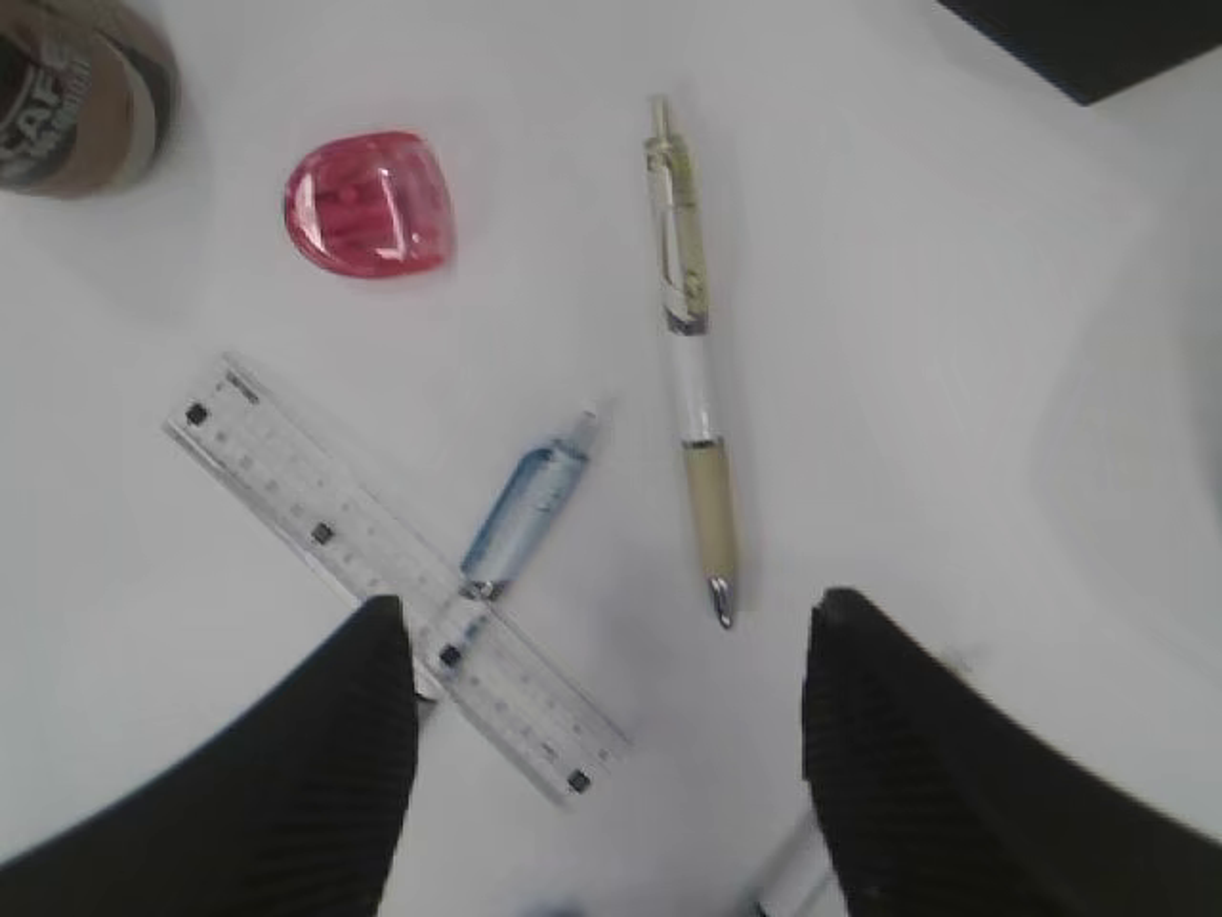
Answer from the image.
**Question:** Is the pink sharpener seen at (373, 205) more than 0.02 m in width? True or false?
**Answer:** True

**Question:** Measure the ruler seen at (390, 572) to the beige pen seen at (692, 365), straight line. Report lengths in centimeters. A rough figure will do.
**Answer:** Around 11 cm

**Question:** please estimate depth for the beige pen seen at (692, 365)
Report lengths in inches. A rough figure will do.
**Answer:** Around 10 in

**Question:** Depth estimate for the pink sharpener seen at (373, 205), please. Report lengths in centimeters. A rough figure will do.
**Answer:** Around 25 cm

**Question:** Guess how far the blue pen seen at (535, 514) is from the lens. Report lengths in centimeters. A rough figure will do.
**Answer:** Around 27 cm

